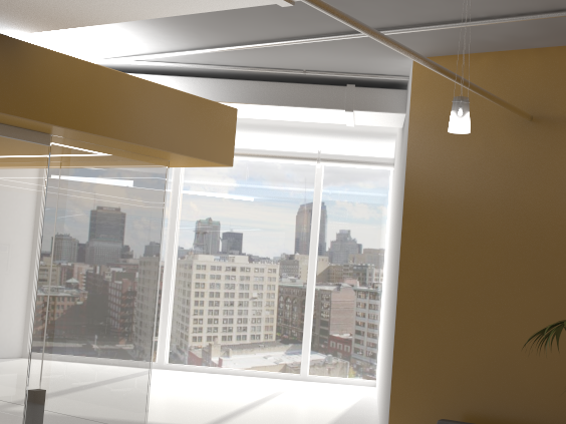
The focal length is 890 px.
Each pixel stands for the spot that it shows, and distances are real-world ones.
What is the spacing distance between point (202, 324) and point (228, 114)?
806 cm

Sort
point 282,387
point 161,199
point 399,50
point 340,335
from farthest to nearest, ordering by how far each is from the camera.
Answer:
point 340,335, point 282,387, point 161,199, point 399,50

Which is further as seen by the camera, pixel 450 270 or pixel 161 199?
pixel 161 199

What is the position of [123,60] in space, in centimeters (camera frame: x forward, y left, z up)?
(1064, 189, 180)

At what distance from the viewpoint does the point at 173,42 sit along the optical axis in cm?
981

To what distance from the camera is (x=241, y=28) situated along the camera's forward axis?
901cm

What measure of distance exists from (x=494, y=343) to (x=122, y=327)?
402cm

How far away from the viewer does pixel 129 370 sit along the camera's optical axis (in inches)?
393

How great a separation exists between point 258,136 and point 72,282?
24.1 feet

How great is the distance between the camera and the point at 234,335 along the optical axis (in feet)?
58.0

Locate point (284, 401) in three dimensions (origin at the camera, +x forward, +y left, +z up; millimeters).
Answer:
(14464, -26, -3084)

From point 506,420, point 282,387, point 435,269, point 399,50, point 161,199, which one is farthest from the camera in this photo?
point 282,387

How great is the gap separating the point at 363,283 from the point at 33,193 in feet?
31.8

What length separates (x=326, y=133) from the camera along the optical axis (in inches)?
597

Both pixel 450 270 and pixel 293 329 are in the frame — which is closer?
pixel 450 270

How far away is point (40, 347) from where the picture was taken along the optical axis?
8964mm

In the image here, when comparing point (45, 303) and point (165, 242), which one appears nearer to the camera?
point (45, 303)

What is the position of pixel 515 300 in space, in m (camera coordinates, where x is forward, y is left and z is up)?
(8.70, -2.29, -0.87)

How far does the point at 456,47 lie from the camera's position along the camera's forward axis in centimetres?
907

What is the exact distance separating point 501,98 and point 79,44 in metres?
4.90

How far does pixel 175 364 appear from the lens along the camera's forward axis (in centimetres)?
1773

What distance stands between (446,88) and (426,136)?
55cm

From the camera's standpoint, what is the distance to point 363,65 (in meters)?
10.1
